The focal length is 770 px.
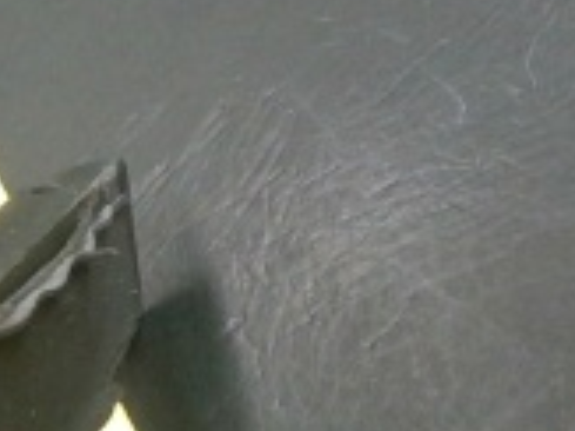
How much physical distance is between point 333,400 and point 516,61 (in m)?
0.051

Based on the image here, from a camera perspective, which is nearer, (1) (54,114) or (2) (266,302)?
(2) (266,302)

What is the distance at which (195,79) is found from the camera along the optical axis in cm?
12.7

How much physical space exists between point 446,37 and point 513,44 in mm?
11

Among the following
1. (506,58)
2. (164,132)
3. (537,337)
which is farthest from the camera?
(164,132)

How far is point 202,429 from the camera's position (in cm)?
9.1

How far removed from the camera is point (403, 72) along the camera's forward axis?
0.356ft

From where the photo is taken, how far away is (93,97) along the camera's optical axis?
136 mm

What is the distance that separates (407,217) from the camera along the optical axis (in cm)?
9.4

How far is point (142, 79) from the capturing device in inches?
5.27

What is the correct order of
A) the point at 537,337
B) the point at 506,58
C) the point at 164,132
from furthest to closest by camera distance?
the point at 164,132 > the point at 506,58 > the point at 537,337

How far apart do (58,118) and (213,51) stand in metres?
0.029

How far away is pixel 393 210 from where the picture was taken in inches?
3.77

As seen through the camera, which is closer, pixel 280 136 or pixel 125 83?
pixel 280 136

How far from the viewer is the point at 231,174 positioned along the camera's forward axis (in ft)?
0.359

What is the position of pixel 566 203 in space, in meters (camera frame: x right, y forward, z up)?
(0.033, 0.088, 0.001)

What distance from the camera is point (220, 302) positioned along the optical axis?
99 mm

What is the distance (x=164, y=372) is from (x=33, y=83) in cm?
7.2

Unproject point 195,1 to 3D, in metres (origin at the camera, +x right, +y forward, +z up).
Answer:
(-0.017, 0.143, 0.040)

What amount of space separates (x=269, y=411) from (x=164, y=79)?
64 millimetres

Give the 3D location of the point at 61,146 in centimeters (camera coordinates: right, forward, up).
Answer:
(-3.6, 13.0, 1.2)

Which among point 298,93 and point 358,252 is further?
point 298,93

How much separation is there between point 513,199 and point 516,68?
0.020 metres
